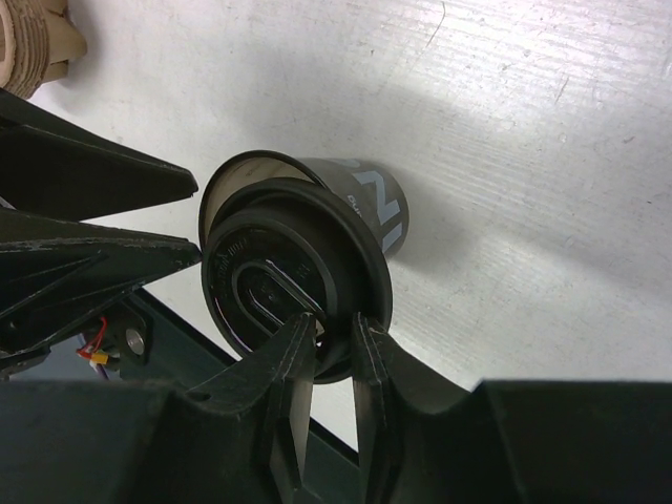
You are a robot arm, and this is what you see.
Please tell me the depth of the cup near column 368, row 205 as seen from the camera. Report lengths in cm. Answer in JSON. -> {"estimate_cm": 18.4}
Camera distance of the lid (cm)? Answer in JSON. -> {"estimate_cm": 15.4}
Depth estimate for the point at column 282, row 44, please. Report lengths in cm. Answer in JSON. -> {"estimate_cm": 25.6}
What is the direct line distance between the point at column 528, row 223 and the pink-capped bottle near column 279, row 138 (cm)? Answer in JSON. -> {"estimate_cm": null}
